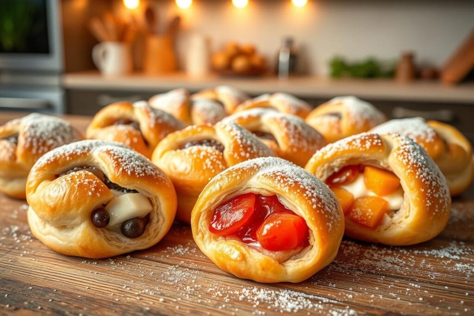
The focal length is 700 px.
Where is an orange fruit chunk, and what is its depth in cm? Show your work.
Location: (368, 211)
Edge pixels: (349, 215), (388, 206)
Size in pixels = sqrt((388 - 349)^2 + (215 - 206)^2) = 40 px
True size: about 2.6 cm
Depth = focal length * true size / size in pixels = 700 * 2.6 / 40 = 45.5 cm
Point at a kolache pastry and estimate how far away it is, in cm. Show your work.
Location: (268, 221)
Edge pixels: (192, 211), (343, 231)
Size in pixels = sqrt((343 - 192)^2 + (231 - 211)^2) = 152 px
True size: about 8.9 cm
Depth = focal length * true size / size in pixels = 700 * 8.9 / 152 = 41.0 cm
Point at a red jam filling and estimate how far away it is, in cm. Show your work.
Location: (260, 223)
Edge pixels: (213, 213), (308, 233)
Size in pixels = sqrt((308 - 213)^2 + (233 - 213)^2) = 97 px
True size: about 5.8 cm
Depth = focal length * true size / size in pixels = 700 * 5.8 / 97 = 41.9 cm
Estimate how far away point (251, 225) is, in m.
0.418
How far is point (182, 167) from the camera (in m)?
0.476
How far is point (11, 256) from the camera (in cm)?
43.6
